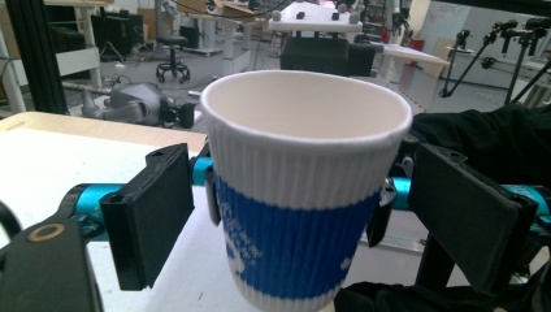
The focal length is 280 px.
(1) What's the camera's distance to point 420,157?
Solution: About 9.8 centimeters.
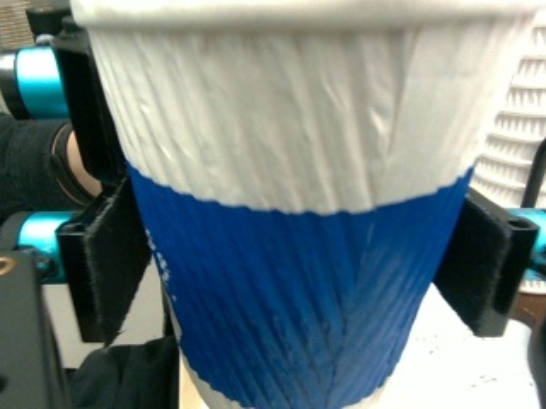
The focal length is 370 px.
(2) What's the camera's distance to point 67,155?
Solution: About 24.7 centimeters.
